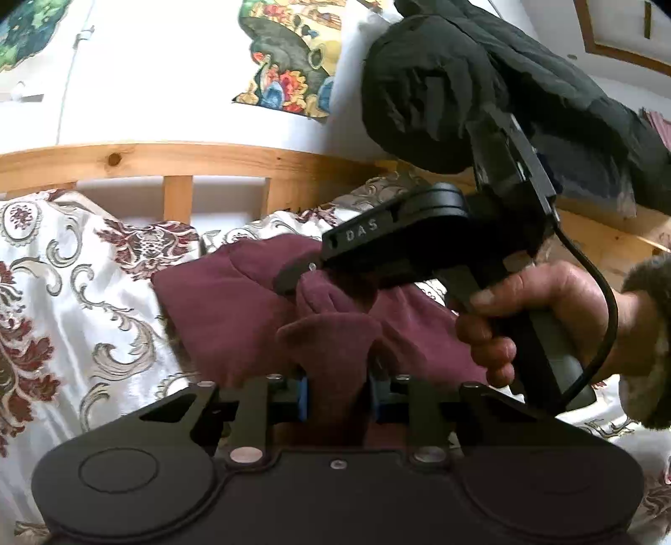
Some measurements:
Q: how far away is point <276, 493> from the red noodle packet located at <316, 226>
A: I can't see the red noodle packet here.
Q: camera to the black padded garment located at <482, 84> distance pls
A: ~14.8 in
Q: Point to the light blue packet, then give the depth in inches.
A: This photo doesn't show any light blue packet.
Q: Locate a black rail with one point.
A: The camera can't see the black rail from here.
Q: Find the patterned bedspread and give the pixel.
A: <80, 268>
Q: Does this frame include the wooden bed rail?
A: yes
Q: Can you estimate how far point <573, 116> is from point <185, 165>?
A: ~24.4 in
